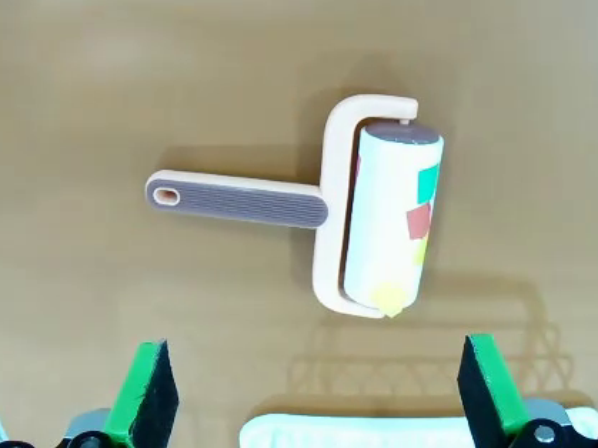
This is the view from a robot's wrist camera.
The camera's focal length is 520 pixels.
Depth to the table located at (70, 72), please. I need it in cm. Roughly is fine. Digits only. 29
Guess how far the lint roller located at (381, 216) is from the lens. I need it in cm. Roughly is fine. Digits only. 28
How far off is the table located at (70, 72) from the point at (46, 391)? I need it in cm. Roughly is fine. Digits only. 28
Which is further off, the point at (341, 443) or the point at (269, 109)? point at (341, 443)
